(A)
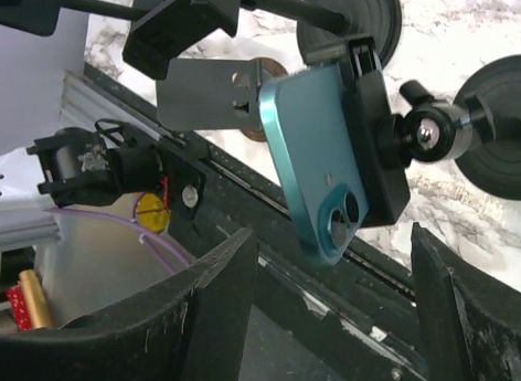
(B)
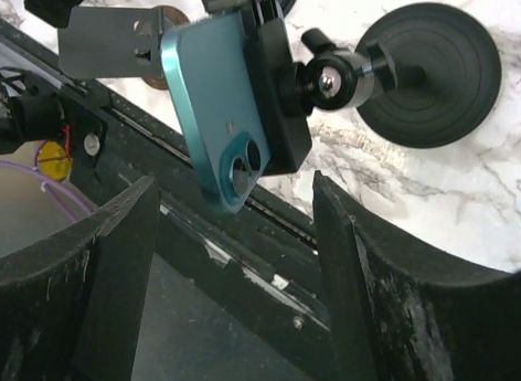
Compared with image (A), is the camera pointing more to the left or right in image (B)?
right

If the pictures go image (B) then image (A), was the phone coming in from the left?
yes

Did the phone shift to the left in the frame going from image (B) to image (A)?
no

